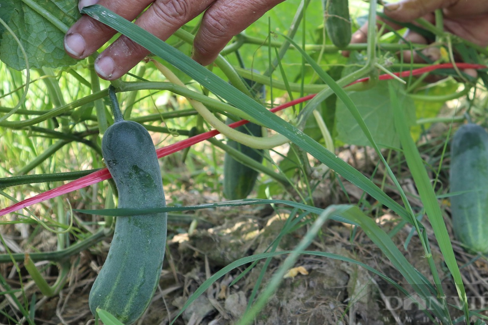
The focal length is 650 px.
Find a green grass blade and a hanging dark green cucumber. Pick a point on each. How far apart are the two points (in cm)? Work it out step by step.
Green grass blade: at (239, 101), depth ≈ 38.8 cm
Hanging dark green cucumber: at (134, 230), depth ≈ 40.0 cm
Offset across the image ≈ 10.4 cm
Depth offset = 40.0 − 38.8 = 1.2 cm
Distance = √(offset across the image² + depth offset²) = √(10.4² + 1.2²) = 10.5 cm
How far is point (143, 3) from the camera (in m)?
0.46
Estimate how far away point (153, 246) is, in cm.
40.1
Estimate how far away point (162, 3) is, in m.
0.46
